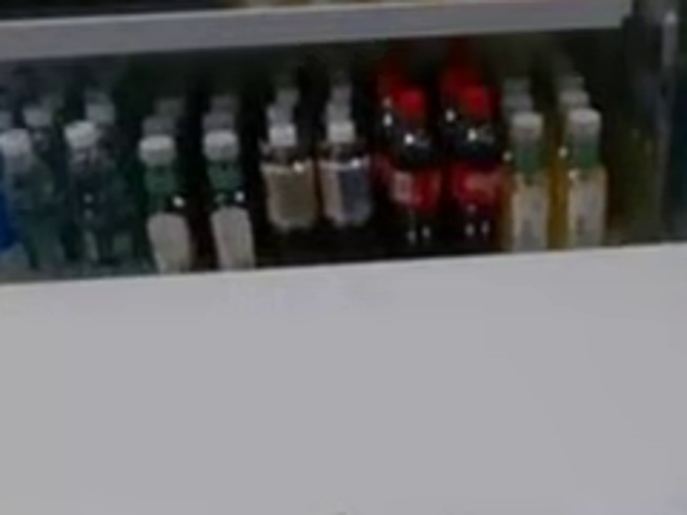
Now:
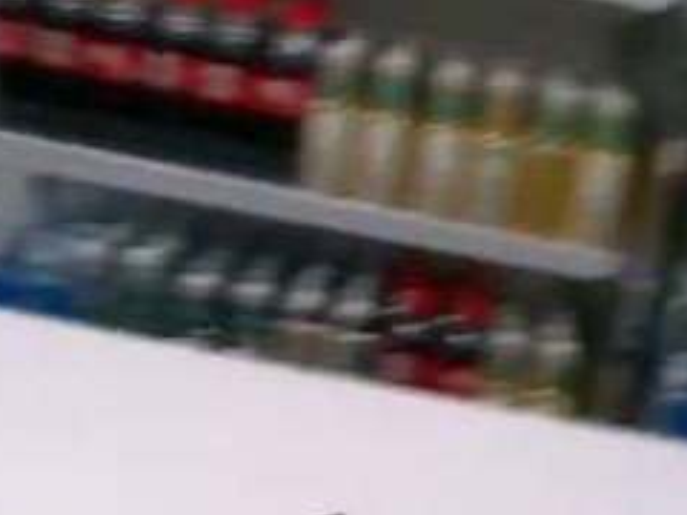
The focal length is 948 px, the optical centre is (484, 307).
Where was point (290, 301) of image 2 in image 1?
[266, 141]
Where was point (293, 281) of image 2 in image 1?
[264, 116]
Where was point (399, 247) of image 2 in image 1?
[375, 45]
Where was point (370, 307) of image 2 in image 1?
[357, 127]
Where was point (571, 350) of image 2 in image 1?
[593, 119]
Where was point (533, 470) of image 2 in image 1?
[685, 341]
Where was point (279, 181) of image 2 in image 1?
[213, 3]
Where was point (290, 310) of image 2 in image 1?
[269, 152]
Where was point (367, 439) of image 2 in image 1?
[440, 357]
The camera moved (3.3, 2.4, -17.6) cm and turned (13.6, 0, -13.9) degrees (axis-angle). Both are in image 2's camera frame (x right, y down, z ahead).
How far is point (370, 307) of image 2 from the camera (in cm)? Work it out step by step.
In image 1: (357, 127)
Lens distortion: small
Corrected for the turn = (357, 127) rotated by (-13.6, 0, 13.9) degrees = (379, 327)
Shift in y = 327 - 307 = 20 px
Pixels from centre = 327 - 307 = 20 px
Depth = (focal length · move down - pixels from centre · move ahead) / shift = (948 · 2.4 - 20 · (-17.6)) / 20 = (2275.2 - (-352)) / 20 = 2627.2 / 20 = 131.4 cm
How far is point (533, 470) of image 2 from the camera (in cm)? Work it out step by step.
In image 1: (685, 341)
Lens distortion: small
Corrected for the turn = (685, 341) rotated by (-13.6, 0, 13.9) degrees = (651, 621)
Shift in y = 621 - 470 = 151 px
Pixels from centre = 621 - 307 = 314 px
Depth = (focal length · move down - pixels from centre · move ahead) / shift = (948 · 2.4 - 314 · (-17.6)) / 151 = (2275.2 - (-5526.4)) / 151 = 7801.6 / 151 = 51.7 cm
